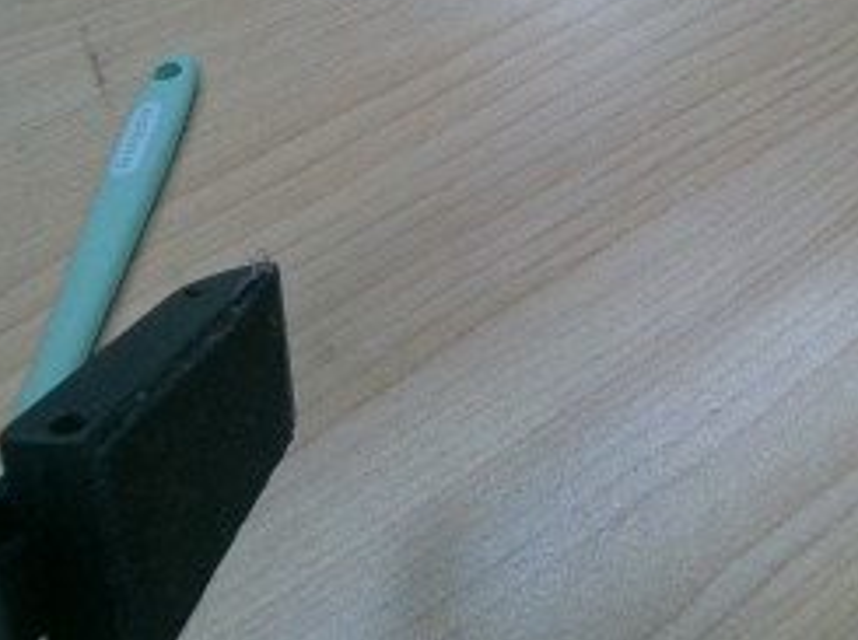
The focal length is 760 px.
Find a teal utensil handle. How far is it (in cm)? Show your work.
Location: (138, 159)
Edge pixels: (83, 225), (135, 247)
Span in pixels = √((135 - 83)² + (247 - 225)²) = 56 px
Actual span ≈ 1.3 cm
Distance = focal length × actual span / span in pixels = 760 × 1.3 / 56 = 17.6 cm
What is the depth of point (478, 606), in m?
0.131
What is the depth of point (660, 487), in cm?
14.1
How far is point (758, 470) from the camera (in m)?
0.141
